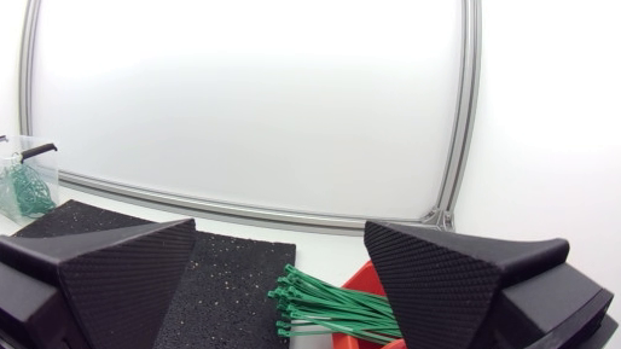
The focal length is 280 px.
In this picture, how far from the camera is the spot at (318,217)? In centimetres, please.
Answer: about 64.3 centimetres
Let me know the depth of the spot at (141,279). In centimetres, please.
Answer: about 6.1 centimetres
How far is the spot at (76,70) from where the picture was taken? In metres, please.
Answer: about 0.540 metres
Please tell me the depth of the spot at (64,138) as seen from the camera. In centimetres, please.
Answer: about 59.9 centimetres
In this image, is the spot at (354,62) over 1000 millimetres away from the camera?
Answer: no
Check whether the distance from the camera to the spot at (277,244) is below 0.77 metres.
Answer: yes
